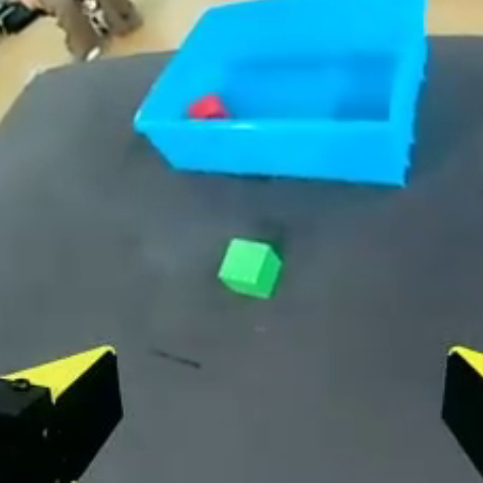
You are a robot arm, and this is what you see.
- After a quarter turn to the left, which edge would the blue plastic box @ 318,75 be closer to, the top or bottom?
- Top.
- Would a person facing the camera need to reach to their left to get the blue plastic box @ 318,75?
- Yes.
